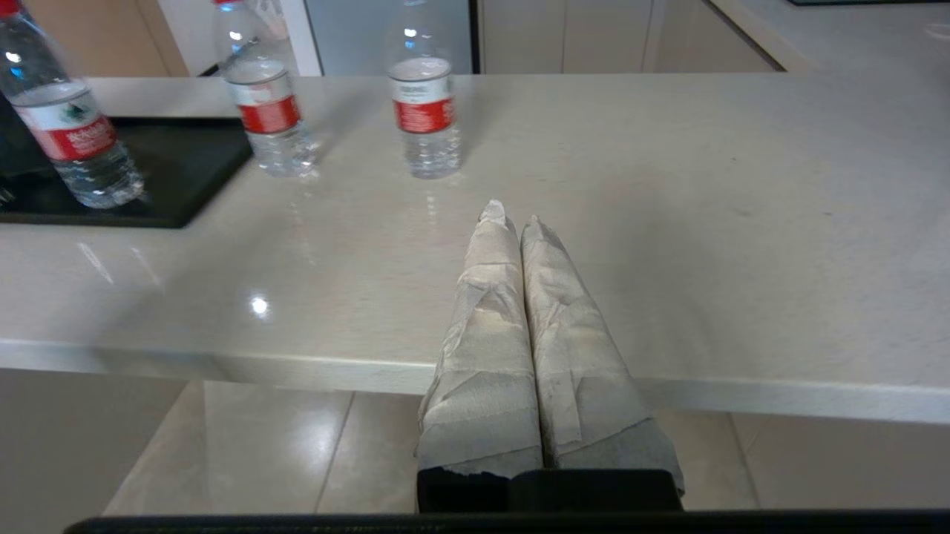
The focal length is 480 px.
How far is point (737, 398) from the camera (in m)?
0.34
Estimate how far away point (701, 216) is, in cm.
47.4
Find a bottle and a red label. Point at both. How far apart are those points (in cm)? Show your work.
Bottle: at (420, 61), depth ~ 46.4 cm
Red label: at (272, 117), depth ~ 51.6 cm
Gap in the image plane ~ 17.1 cm
Depth gap = 51.6 - 46.4 = 5.2 cm
Straight-line distance = sqrt(gap in the image plane**2 + depth gap**2) = sqrt(17.1**2 + 5.2**2) = 17.9 cm
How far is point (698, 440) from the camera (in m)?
1.18
